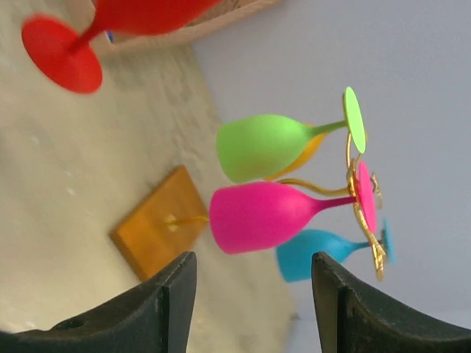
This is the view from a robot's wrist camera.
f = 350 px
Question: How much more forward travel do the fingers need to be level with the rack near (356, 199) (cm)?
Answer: 15.1 cm.

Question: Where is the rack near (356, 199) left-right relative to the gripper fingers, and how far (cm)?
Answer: 9.9 cm to the right.

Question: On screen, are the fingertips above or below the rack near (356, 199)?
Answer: Below.

